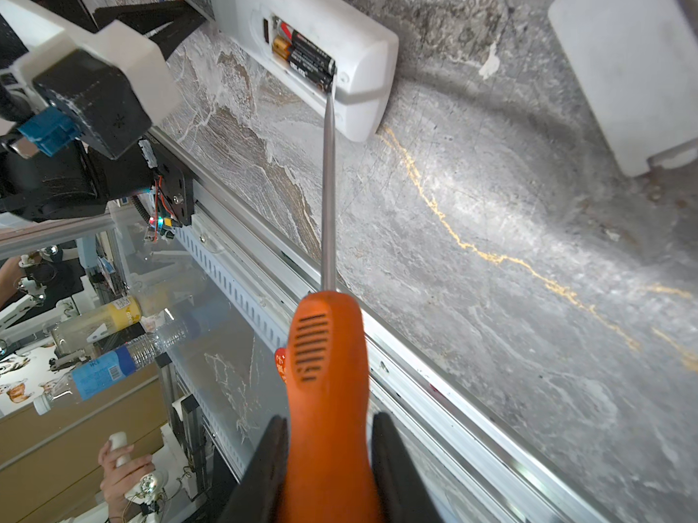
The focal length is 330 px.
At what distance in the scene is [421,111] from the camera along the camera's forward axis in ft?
0.507

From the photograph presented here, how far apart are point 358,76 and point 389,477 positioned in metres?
0.135

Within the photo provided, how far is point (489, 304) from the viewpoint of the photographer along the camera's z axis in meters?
0.166

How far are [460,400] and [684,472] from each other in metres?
0.088

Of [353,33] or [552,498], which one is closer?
[353,33]

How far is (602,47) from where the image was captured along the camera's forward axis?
0.342ft

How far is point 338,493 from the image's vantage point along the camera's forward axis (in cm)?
6.6

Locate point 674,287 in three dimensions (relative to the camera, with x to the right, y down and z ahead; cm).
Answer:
(10.9, 0.8, 12.0)

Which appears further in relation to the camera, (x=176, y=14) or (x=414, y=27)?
(x=176, y=14)

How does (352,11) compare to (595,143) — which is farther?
(352,11)

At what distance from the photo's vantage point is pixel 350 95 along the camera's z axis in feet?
0.474

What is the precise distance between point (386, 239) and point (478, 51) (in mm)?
96

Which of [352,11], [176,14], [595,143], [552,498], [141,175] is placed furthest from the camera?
[141,175]

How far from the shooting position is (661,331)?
0.127 meters

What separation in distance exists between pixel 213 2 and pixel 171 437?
94.1cm

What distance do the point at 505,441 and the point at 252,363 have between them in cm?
28.7

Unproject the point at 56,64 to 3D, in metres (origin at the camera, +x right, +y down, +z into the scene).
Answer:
(-0.122, -0.077, 0.125)

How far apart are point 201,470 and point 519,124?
3.155 feet

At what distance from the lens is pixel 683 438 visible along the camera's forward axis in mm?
134

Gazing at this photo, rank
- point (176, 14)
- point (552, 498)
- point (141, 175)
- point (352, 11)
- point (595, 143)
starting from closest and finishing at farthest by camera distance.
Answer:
point (595, 143) → point (352, 11) → point (552, 498) → point (176, 14) → point (141, 175)

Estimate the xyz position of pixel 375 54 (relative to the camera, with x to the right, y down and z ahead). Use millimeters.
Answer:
(11, -82, 136)

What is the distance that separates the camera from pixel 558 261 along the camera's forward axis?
140mm

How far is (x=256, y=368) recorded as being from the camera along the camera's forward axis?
0.386 m
